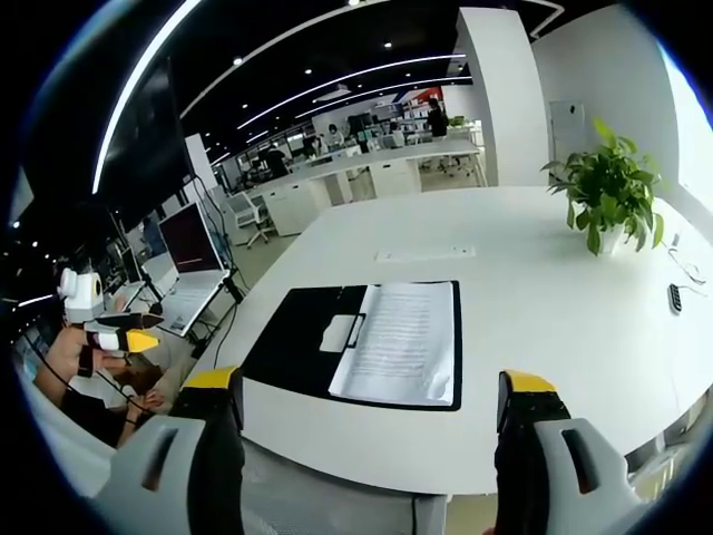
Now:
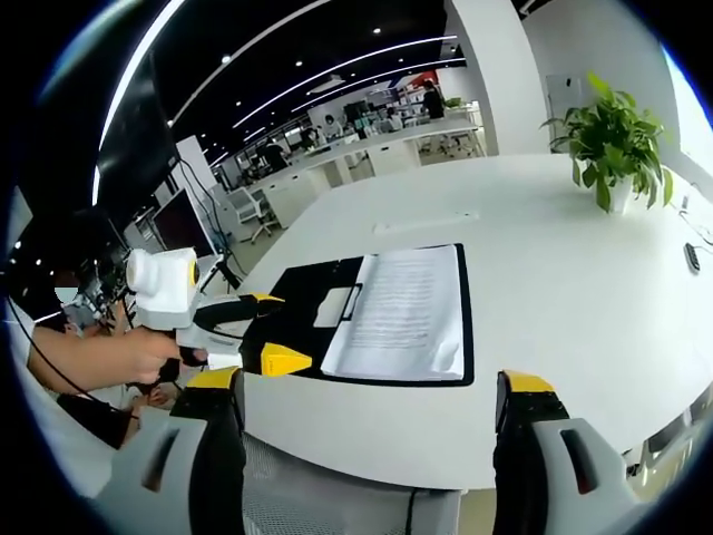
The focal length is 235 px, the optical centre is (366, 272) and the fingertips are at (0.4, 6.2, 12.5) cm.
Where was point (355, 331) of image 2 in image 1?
[360, 359]
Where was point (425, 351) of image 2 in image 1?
[421, 381]
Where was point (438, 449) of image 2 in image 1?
[430, 461]
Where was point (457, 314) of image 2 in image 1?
[450, 349]
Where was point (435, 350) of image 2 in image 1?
[429, 380]
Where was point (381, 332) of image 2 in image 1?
[383, 361]
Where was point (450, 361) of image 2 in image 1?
[442, 390]
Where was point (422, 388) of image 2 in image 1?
[418, 411]
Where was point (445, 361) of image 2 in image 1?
[438, 390]
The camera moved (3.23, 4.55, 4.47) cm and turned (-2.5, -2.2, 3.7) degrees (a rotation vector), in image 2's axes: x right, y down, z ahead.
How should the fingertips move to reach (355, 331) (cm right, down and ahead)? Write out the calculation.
Match in image 1: (360, 359)
Lens distortion: small
Without the rotation = (360, 359) rotated by (2.5, 2.2, -3.7) degrees = (374, 347)
Disparity in x = 374 − 355 = 19 px
Pixels from centre = 374 − 366 = 8 px
Depth = (focal length × move right − pixels from centre × move ahead) / disparity = (235 × 3.23 − 8 × 4.47) / 19 = (759.05 − 35.76) / 19 = 723.29 / 19 = 38.1 cm
Right of the camera ≈ -1.7 cm
Down from the camera ≈ 9.8 cm
Offset = (right, down, depth) − fingertips = (-1.7, 9.8, 38.1) − (0.4, 6.2, 12.5) = (-2.1, 3.6, 25.6) cm
Between the fingers? no
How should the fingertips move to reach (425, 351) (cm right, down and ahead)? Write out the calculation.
Match in image 1: (421, 381)
Lens distortion: too large to triangulate
Depth ≈ 30.9 cm
Right of the camera ≈ 8.2 cm
Down from the camera ≈ 11.1 cm
Offset = (right, down, depth) − fingertips = (8.2, 11.1, 30.9) − (0.4, 6.2, 12.5) = (7.8, 4.9, 18.4) cm
Between the fingers? no
